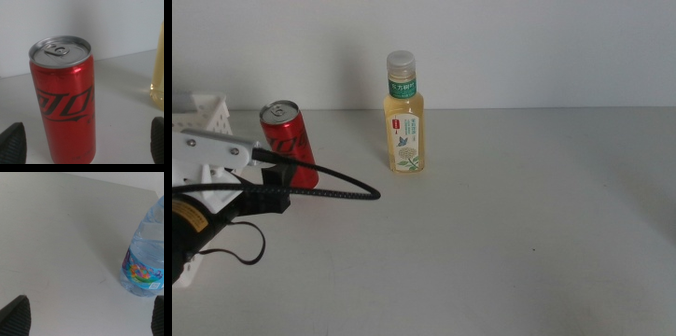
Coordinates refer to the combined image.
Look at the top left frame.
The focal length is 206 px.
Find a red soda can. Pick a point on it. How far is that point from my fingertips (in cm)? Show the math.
Where the fingertips would meet: at (90, 135), depth: about 11.9 cm
Red soda can: at (63, 98), depth: about 16.9 cm
Forward = object depth - fingertip depth = 16.9 - 11.9 = 5.0 cm
Right of the fingertips: about -2.0 cm
Down from the fingertips: about -1.8 cm
Distance = sqrt(forward^2 + right^2 + down^2) = sqrt(5.0^2 + (-2.0)^2 + (-1.8)^2) = 5.7 cm
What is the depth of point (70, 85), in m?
0.162
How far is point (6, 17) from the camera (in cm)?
35.5
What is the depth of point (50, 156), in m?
0.265
